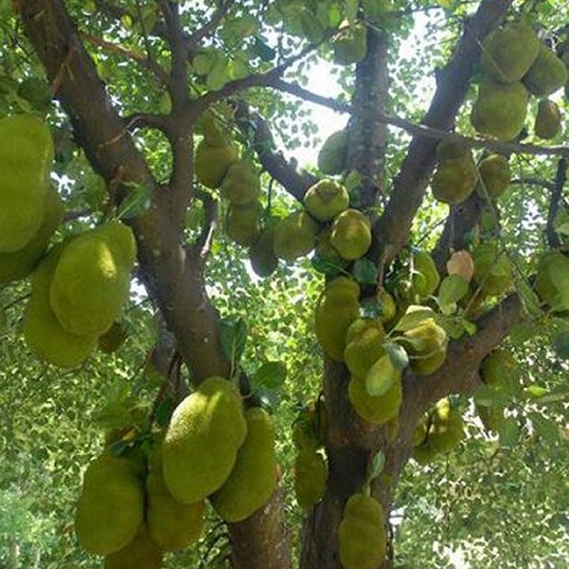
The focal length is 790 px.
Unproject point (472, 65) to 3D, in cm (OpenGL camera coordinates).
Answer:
(43, 50, -179)

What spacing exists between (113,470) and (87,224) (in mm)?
1452

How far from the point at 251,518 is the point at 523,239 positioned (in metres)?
1.75

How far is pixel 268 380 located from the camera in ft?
5.10

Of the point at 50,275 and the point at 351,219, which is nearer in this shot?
the point at 50,275

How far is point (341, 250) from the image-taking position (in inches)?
74.0

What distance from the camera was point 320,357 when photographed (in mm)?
3340

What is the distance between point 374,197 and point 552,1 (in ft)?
3.88

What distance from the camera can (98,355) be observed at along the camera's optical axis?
10.4ft

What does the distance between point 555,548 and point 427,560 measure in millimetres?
584

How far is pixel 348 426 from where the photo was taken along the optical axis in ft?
5.97

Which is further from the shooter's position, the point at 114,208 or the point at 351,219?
the point at 351,219

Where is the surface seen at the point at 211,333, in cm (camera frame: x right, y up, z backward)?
(-14, -9, -151)

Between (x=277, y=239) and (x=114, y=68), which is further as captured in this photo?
(x=114, y=68)

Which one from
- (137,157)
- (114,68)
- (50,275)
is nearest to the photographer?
(50,275)

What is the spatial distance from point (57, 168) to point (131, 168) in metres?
0.50

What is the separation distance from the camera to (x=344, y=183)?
2.15 meters

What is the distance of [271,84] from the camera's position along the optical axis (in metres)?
1.42

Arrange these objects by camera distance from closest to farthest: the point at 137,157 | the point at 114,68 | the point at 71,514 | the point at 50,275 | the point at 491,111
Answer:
the point at 50,275, the point at 137,157, the point at 491,111, the point at 114,68, the point at 71,514

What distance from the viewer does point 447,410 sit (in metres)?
2.24

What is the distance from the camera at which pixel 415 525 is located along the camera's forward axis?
12.3 feet

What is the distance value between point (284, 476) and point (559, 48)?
1.95 m

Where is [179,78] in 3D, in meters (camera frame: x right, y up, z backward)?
(-0.20, 0.40, -1.52)
